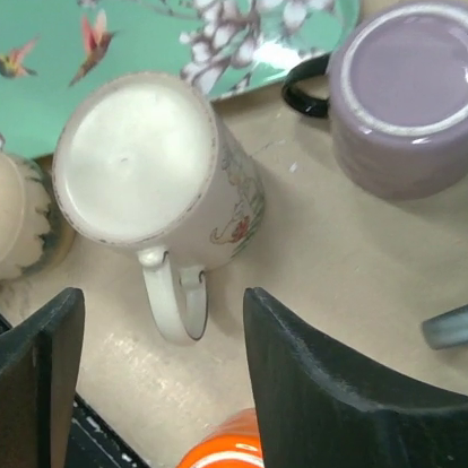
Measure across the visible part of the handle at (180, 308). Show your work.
Physical size ≈ 5.6 cm
Opposite edges: (166, 250), (190, 343)
Size in the image = √((190 − 166)² + (343 − 250)²) = 96 px
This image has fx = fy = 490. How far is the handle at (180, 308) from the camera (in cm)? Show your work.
Distance = focal length × physical size ÷ size in the image = 490 × 5.6 ÷ 96 = 28.6 cm
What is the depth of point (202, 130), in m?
0.254
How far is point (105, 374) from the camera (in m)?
0.372
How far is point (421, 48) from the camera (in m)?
0.241
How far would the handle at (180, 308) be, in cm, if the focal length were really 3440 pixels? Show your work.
Distance = focal length × physical size ÷ size in the image = 3440 × 5.6 ÷ 96 = 200.7 cm
